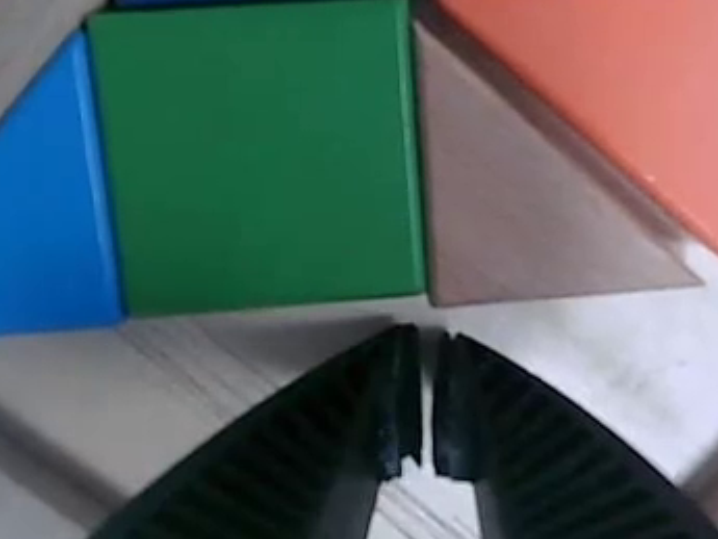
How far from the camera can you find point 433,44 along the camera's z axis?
10.6cm

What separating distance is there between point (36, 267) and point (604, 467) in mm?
68

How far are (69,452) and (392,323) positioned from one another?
0.045 m

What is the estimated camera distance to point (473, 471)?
0.108 m

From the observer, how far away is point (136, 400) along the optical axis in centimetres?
12.7

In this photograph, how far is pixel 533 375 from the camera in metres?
0.113

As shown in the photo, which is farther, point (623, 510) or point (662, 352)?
point (662, 352)

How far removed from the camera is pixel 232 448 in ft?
0.337

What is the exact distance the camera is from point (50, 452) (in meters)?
0.128

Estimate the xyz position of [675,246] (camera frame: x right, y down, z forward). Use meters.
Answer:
(0.041, -0.003, 0.119)

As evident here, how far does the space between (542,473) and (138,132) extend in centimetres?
5.9

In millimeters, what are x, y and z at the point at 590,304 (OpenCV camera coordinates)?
(31, 5, 123)

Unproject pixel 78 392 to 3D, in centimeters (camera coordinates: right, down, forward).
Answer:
(-3.6, 1.6, 12.7)

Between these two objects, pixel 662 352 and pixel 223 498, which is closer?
pixel 223 498

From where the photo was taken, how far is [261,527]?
9.2 cm

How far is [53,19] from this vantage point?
10.8 cm

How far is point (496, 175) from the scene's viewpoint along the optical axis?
110 millimetres

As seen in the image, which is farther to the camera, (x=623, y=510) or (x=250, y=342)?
(x=250, y=342)

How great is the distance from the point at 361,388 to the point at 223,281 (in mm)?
21
